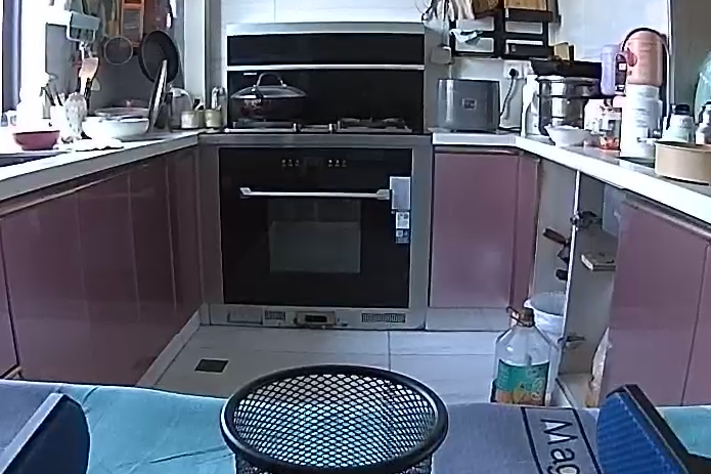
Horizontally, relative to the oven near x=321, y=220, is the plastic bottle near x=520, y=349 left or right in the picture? Right
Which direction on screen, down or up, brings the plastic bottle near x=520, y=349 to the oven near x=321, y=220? Up
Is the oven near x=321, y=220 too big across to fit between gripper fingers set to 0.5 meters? Yes
